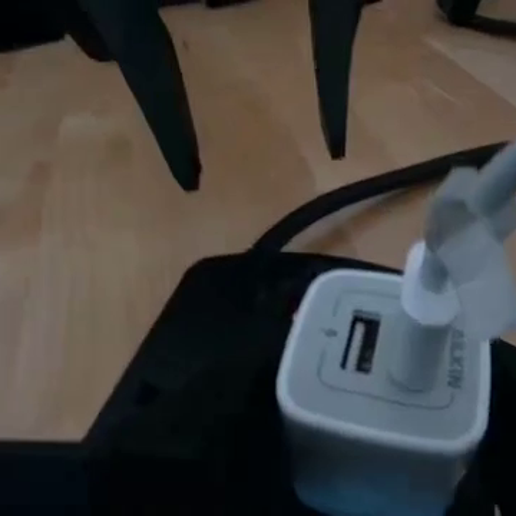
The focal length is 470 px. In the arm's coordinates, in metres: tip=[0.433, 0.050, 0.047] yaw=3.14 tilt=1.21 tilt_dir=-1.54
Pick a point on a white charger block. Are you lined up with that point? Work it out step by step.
White charger block: at (381, 380)
Spot straight below the gripper: (365, 441)
Offset right in the image ≈ 0.002 m
Offset up in the image ≈ -0.027 m (measured parallel to the ground, though from here the point appears above the landing spot)
Image right, in the arm's axes = (cos(yaw), sin(yaw)) = (cos(3.14), sin(3.14)) = (-1.000, 0.002)
Image up, in the arm's axes = (-sin(yaw), cos(yaw)) = (-0.002, -1.000)
Move = offset right * image right + offset up * image up = 0.002 * (-1.000, 0.002) + (-0.027) * (-0.002, -1.000) = (-0.002, 0.027) m
New position = tip + move = (0.433, 0.050) + (-0.002, 0.027) = (0.431, 0.077) m
Length of the move = sqrt((-0.002)^2 + 0.027^2) = 0.027 m
Lined up (within 0.02 m)? 0.027 >= 0.02, so no
